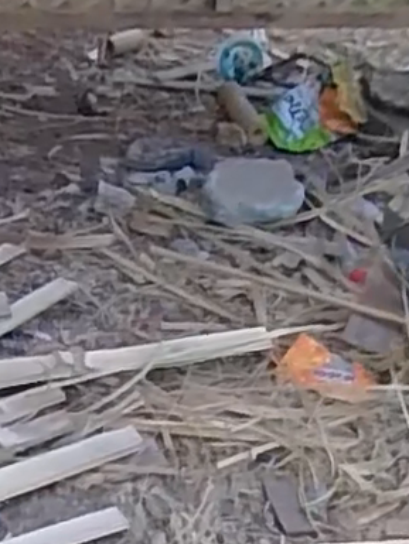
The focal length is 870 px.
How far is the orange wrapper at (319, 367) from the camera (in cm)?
82.2
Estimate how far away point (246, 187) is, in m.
1.117
